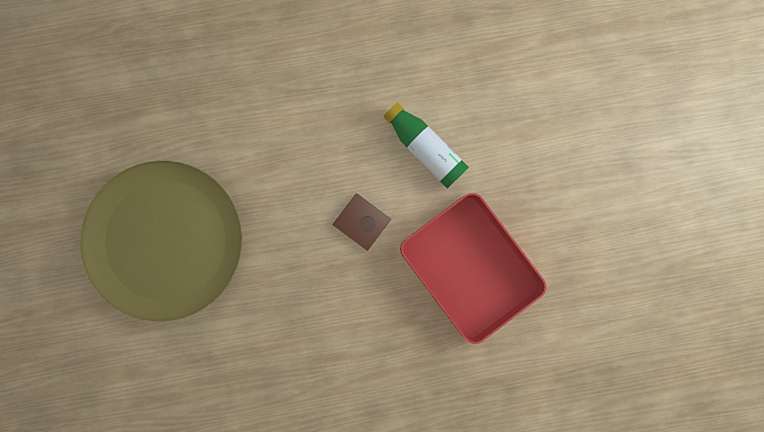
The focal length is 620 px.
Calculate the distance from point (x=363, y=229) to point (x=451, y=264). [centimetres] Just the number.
13.8
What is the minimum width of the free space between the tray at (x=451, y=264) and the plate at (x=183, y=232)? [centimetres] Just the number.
22.7
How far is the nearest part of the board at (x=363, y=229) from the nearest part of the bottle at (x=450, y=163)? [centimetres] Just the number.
8.8
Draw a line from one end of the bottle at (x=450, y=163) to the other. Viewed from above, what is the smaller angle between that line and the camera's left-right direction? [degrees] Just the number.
46
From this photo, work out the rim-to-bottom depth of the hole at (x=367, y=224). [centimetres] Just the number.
0.8
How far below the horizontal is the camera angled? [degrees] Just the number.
87
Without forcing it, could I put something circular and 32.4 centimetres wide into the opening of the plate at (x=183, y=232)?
No.
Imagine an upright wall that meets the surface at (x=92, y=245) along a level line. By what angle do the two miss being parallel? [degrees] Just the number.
64
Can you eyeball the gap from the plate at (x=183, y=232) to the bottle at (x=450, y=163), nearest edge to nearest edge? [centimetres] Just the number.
24.9
